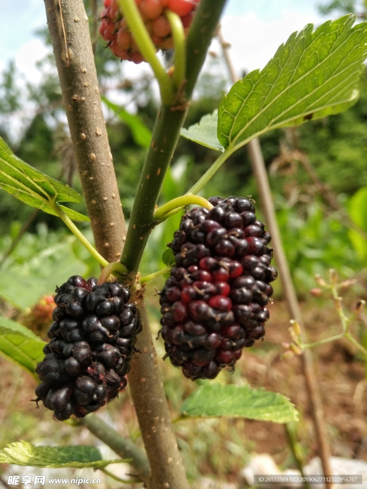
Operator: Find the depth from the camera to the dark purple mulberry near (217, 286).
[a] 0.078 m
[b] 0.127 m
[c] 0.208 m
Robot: [a]
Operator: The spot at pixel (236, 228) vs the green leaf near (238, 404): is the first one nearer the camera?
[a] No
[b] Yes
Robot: [b]
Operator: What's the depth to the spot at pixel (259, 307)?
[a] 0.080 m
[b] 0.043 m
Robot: [a]
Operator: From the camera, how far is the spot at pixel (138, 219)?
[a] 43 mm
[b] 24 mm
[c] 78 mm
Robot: [c]
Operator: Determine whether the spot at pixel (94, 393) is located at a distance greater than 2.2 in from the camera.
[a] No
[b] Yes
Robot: [b]
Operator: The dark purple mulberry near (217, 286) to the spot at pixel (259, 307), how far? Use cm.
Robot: 0.8 cm
